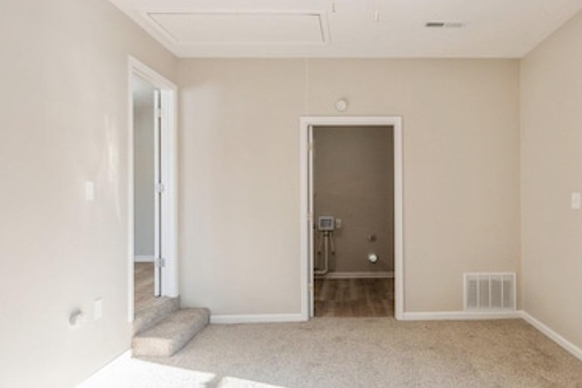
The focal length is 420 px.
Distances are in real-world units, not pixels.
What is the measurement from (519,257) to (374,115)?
1.99 metres

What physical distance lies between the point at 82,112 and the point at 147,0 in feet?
2.94

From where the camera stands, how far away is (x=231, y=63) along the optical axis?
4.16 m

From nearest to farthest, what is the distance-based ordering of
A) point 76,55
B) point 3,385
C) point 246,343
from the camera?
point 3,385 < point 76,55 < point 246,343

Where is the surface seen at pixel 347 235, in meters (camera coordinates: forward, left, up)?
(6.29, -0.89, -0.62)

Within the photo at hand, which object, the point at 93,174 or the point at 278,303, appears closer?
the point at 93,174

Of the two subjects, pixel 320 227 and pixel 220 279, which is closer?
pixel 220 279

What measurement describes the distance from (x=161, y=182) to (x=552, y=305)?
12.0ft

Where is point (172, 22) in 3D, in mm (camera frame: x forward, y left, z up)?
(3374, 873, 1310)

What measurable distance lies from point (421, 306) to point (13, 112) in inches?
135

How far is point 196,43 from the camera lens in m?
3.80

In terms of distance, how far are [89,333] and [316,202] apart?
3.93 metres

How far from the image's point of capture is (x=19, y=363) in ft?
7.61

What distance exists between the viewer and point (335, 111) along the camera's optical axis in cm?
406

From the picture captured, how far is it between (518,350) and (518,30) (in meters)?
2.54

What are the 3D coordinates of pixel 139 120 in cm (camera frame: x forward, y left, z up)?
(759, 249, 125)

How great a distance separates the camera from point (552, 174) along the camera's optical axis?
3.21 m

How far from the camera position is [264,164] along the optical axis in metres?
4.13

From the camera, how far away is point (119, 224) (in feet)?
10.7

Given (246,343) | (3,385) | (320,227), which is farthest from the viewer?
(320,227)

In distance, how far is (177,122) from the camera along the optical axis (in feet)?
13.8

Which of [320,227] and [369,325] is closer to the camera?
[369,325]

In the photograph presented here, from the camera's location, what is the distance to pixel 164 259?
13.7ft
